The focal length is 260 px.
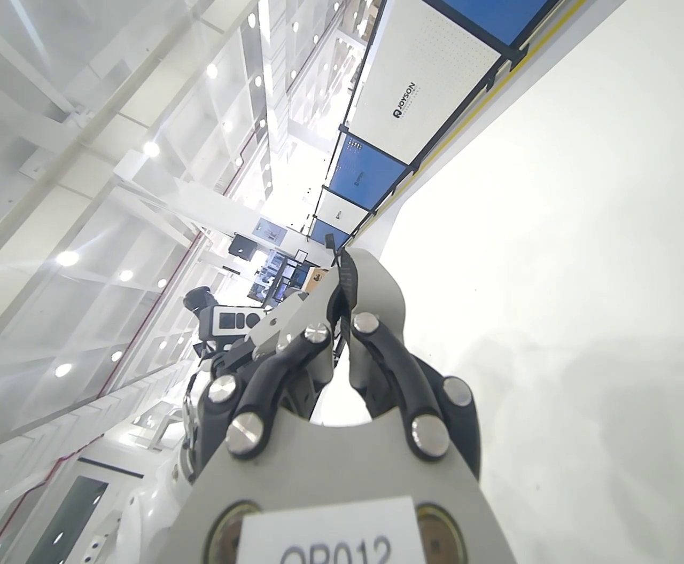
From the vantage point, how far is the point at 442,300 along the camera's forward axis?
0.311 m

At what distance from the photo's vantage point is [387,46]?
80.37 inches

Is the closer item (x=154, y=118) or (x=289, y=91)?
(x=154, y=118)

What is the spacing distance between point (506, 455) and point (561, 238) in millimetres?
170

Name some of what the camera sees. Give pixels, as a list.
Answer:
- black zip tie (331, 247)

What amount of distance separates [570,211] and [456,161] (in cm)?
30.6

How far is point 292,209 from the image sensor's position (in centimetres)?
721.1

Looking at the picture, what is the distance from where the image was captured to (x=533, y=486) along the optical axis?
0.472ft

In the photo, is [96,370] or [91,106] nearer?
[91,106]

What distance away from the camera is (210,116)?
5.764 metres

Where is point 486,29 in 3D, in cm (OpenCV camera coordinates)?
(100.4, -171.9, 173.9)

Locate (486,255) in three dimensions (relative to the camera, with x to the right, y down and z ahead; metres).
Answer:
(0.157, -0.014, 0.272)

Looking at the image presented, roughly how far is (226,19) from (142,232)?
16.395 feet

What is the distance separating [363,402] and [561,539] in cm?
29.0

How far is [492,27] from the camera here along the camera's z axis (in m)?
1.724

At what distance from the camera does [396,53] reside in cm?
205.8

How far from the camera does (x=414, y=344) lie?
1.073ft

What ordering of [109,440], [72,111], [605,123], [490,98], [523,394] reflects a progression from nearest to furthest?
[523,394], [605,123], [490,98], [72,111], [109,440]
